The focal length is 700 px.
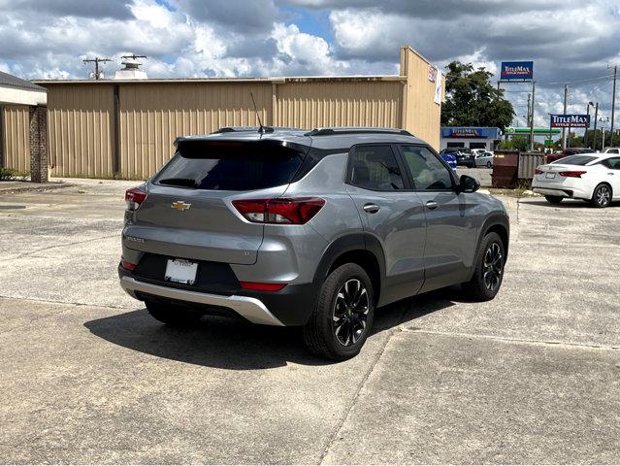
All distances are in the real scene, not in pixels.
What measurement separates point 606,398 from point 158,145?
23.4m

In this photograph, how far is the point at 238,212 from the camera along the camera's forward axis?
4.73 m

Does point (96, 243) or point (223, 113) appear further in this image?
point (223, 113)

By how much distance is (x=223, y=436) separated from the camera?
12.8 ft

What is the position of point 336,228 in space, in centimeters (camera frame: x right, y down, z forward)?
(19, -3, 493)

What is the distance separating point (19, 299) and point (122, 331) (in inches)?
67.1

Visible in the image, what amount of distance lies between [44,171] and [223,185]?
1960cm

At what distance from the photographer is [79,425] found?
4.00 metres

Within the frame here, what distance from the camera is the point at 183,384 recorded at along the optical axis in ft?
15.4

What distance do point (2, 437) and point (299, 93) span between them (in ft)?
70.6

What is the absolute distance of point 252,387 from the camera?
4.66 metres

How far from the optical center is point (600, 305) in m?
7.14

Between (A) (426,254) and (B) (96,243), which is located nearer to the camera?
(A) (426,254)

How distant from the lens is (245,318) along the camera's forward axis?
4797 millimetres

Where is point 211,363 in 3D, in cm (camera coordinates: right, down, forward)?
(-73, 96, 516)

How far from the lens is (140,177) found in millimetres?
26422

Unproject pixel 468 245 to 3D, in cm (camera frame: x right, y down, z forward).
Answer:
(152, 12, 673)

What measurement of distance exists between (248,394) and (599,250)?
819 centimetres

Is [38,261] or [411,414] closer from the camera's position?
[411,414]

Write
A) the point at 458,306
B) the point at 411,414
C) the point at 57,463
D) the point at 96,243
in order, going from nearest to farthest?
1. the point at 57,463
2. the point at 411,414
3. the point at 458,306
4. the point at 96,243

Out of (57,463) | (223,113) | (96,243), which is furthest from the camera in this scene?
(223,113)

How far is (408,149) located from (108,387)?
3.24m

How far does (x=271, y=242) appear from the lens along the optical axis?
4652 mm
